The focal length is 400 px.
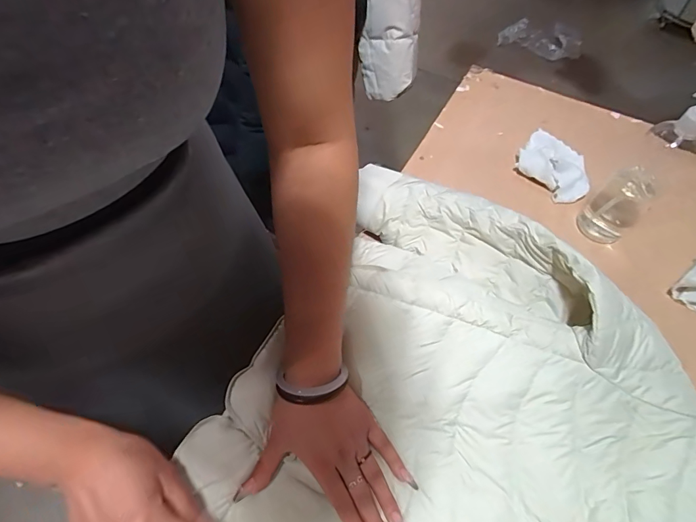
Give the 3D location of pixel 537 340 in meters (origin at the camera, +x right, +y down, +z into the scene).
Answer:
(0.197, 0.083, 0.420)

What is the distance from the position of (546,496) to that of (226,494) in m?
0.304

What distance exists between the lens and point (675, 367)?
423 millimetres

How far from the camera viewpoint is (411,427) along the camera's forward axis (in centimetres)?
41.2

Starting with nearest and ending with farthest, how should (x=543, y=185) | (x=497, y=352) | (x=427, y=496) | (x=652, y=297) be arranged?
1. (x=427, y=496)
2. (x=497, y=352)
3. (x=652, y=297)
4. (x=543, y=185)

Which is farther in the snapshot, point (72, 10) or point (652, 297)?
point (652, 297)

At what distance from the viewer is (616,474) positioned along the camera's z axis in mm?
384

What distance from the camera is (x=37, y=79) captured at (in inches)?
6.42

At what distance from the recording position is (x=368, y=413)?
1.387ft

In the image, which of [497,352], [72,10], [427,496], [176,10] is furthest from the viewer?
[497,352]

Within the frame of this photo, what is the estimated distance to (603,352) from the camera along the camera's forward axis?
0.397m

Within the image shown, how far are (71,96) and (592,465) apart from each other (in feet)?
1.626

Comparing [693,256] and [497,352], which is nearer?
[497,352]

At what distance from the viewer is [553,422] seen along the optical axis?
0.401 metres

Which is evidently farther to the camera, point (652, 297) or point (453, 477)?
point (652, 297)

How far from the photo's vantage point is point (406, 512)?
0.382 metres

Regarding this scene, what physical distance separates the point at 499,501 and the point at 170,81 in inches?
17.13

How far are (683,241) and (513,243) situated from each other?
336 millimetres

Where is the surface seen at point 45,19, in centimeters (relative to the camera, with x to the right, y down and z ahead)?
(-11.6, -9.2, 15.5)

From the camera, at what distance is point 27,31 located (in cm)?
15.3

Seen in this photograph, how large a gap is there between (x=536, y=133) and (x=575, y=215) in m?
0.176

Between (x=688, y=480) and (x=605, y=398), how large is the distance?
9.3cm

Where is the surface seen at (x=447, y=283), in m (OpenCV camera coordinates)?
(0.113, 0.025, 0.458)
